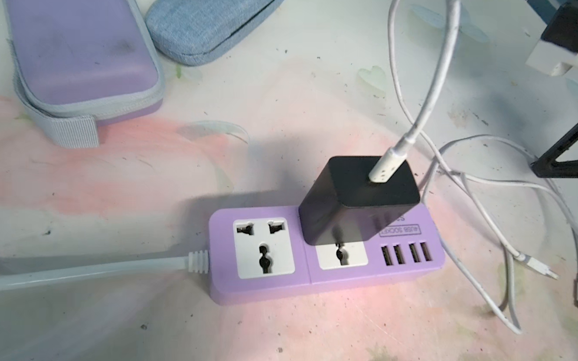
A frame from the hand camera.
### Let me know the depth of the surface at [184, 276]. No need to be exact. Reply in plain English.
In this image, the depth of the surface at [184, 276] is roughly 0.17 m.

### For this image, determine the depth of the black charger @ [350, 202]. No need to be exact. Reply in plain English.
The estimated depth of the black charger @ [350, 202] from the camera is 0.14 m.

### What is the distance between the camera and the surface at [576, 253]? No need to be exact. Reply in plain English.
The estimated depth of the surface at [576, 253] from the camera is 0.28 m.

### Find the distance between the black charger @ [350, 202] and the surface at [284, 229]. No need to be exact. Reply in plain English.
Measured point to point, the black charger @ [350, 202] and the surface at [284, 229] are 0.05 m apart.

